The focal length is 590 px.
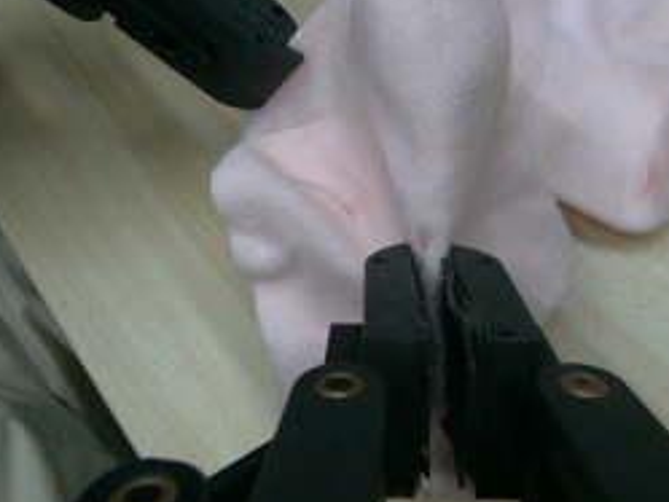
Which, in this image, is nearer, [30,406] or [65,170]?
[65,170]

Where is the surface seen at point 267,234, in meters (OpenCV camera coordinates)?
(-0.011, -0.003, 0.101)

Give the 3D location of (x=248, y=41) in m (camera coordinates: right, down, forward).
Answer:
(-0.019, -0.048, 0.136)

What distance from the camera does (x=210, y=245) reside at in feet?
0.549

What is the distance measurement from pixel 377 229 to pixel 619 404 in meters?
0.049

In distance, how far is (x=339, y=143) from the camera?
0.103 meters

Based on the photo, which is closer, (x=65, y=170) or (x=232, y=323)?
(x=232, y=323)

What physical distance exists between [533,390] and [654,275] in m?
0.087

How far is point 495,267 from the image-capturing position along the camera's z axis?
8.8cm

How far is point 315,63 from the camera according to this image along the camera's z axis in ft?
0.405

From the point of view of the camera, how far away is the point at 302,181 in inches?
4.04

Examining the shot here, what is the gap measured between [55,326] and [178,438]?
121mm

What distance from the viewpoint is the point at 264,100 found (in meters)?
0.145

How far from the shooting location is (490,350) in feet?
0.230

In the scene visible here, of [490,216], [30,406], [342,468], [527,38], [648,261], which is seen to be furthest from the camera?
[30,406]

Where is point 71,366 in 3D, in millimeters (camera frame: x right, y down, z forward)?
(-106, 47, 243)

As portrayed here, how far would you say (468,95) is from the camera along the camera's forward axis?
8.8cm

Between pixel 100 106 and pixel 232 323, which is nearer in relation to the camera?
pixel 232 323

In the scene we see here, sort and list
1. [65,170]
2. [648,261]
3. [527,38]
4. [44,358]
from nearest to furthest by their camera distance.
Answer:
[648,261], [527,38], [65,170], [44,358]

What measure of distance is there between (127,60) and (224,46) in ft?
0.269

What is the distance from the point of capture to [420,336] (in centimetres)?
7.3

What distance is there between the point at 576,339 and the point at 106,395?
12.0cm

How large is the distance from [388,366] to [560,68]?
0.119 metres
